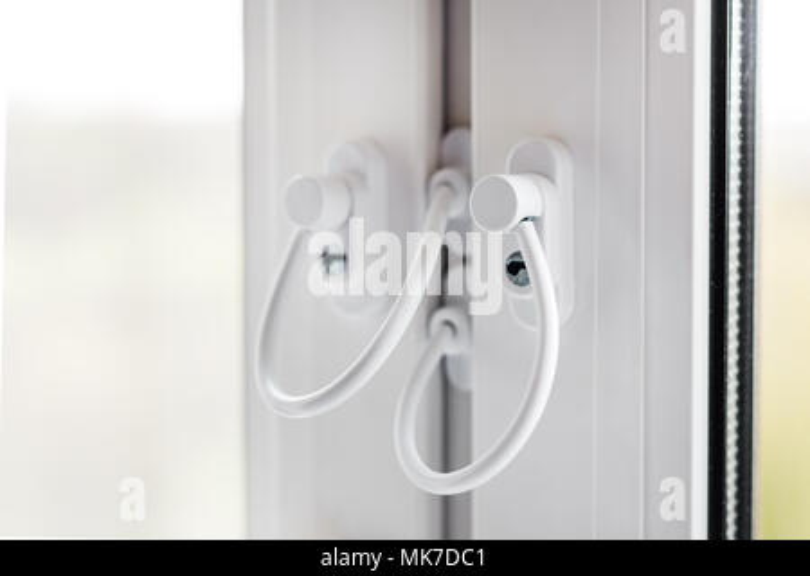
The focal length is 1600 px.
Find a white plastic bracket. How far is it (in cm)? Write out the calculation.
Position in the image: (553, 215)
Opposite edges: (544, 139), (560, 321)
Size in the image = sqrt((560 - 544)^2 + (321 - 139)^2) = 183 px
Actual size: about 6.1 cm
Distance from the camera = focal length * actual size / size in the image = 1600 * 6.1 / 183 = 53.3 cm
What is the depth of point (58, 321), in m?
0.510
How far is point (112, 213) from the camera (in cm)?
52.5
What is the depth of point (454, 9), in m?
0.573
